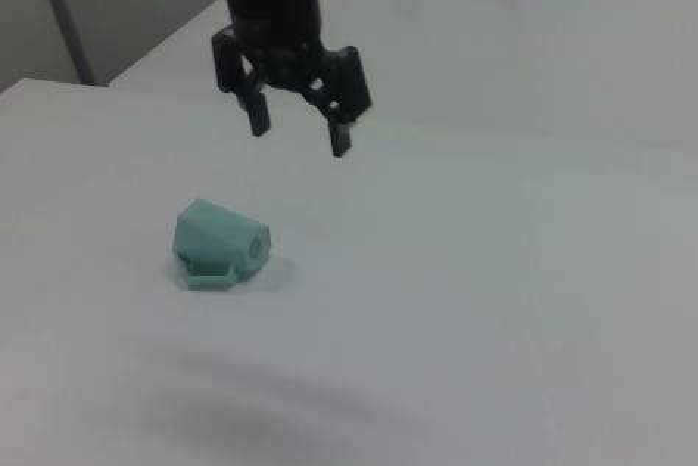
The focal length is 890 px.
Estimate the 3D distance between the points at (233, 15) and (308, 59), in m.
0.070
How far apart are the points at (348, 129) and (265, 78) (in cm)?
8.4
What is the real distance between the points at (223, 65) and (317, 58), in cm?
10.7
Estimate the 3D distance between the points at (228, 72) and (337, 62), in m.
0.131
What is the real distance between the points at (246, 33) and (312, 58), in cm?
5.7
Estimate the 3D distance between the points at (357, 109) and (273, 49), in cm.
8.8
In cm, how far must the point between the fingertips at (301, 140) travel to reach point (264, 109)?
4.8
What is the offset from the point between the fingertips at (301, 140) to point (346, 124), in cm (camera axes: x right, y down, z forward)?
4.3, -1.2, -4.2
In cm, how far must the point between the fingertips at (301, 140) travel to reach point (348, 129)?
6.2
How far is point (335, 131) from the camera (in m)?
0.770
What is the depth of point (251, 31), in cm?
71.7
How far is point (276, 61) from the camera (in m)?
0.759
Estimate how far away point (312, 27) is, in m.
0.730
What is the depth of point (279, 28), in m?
0.713
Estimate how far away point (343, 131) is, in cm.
76.9
